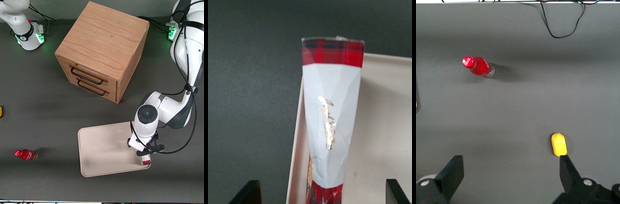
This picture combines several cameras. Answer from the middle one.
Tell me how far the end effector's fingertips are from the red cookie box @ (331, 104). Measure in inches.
2.7 in
